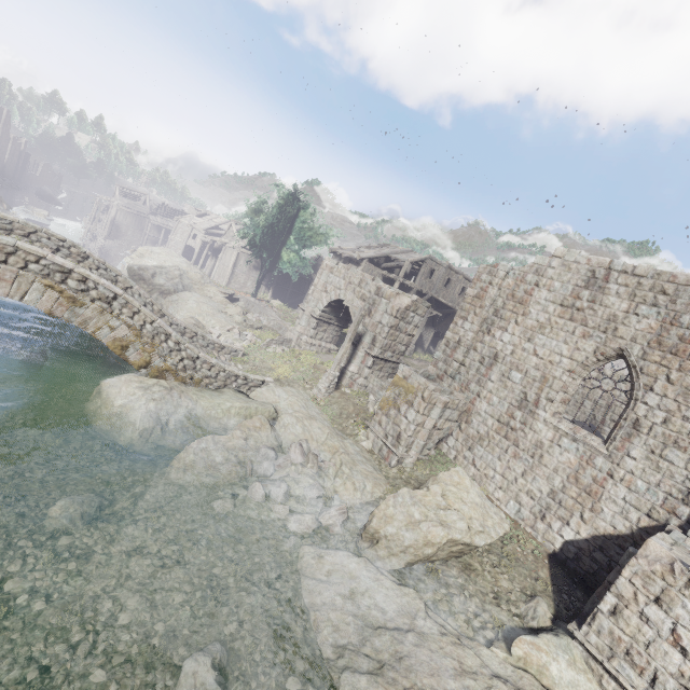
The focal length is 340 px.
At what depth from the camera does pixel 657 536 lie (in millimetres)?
8438

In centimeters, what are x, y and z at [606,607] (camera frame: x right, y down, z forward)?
(608, 611, 802)

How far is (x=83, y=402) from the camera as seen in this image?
1238 centimetres

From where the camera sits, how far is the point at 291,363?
2050 centimetres

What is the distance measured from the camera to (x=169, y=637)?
21.8 ft

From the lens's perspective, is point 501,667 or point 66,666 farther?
point 501,667

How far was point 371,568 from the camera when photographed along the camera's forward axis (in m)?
8.94

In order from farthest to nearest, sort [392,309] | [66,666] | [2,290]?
[392,309] → [2,290] → [66,666]

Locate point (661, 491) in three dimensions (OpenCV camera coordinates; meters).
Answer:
(9.06, 4.18, 9.88)

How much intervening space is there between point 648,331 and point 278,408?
13.8 m

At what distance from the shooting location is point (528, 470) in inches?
491

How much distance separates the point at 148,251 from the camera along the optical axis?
1576 inches

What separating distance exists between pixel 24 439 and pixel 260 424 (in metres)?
6.90

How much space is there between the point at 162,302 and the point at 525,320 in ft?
84.1

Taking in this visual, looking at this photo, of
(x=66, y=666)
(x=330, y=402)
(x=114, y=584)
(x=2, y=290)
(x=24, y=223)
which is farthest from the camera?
(x=330, y=402)

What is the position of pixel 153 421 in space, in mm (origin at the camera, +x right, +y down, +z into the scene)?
(-6622, 2630, 11938)

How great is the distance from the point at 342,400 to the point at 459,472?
25.1ft

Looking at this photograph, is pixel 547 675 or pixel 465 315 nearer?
pixel 547 675

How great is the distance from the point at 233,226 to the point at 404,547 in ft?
147

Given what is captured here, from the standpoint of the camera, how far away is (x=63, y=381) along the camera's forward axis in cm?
1311

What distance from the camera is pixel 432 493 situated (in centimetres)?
1019

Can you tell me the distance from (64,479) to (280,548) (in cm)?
603

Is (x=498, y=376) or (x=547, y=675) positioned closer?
(x=547, y=675)
